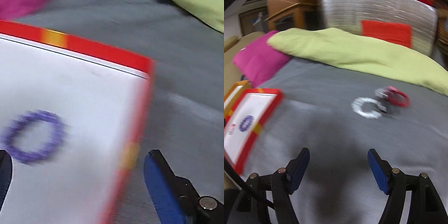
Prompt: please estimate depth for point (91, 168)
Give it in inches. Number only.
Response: 8.8

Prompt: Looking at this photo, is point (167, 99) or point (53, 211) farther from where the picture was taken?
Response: point (167, 99)

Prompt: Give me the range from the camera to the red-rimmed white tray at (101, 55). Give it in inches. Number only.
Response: 11.7

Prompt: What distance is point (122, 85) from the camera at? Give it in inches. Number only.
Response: 11.5

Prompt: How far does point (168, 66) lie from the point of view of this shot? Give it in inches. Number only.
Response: 13.4

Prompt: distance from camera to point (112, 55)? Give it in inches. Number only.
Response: 11.5

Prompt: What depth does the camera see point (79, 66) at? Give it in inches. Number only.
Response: 11.8

